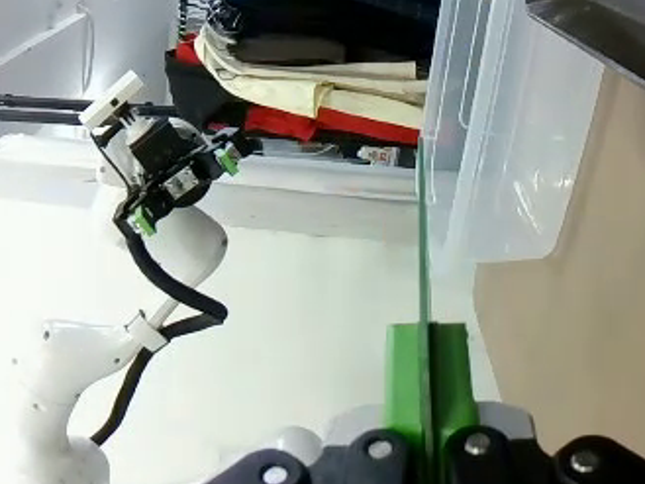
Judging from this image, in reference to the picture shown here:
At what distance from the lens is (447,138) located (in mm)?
699

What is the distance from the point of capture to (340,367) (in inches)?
81.61

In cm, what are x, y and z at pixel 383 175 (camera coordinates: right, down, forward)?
(19.4, -21.3, 225.9)

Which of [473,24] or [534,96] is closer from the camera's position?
[534,96]

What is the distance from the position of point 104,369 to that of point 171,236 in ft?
0.68

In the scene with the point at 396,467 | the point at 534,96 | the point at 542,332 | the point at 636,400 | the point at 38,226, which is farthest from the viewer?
the point at 38,226

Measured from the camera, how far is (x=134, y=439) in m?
2.27

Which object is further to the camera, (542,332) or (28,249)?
(28,249)

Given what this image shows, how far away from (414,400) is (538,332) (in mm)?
521

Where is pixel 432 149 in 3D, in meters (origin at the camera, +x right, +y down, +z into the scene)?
(0.111, -0.093, 0.706)

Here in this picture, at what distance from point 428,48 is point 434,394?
5.782 ft

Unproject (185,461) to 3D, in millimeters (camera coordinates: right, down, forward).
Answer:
(-474, 742, 2296)

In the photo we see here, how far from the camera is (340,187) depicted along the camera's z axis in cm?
216.3

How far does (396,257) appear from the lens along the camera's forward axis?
6.301 feet

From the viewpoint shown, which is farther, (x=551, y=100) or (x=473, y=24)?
(x=473, y=24)

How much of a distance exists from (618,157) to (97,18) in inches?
172.13

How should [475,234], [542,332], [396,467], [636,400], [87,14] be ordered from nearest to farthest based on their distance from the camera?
[396,467] → [636,400] → [475,234] → [542,332] → [87,14]

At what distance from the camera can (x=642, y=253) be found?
423mm

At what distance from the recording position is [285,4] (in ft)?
5.66

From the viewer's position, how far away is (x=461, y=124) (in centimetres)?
69.1

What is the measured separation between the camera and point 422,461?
0.388 ft

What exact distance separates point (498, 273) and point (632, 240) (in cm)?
33.5

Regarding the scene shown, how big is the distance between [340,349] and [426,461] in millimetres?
1948
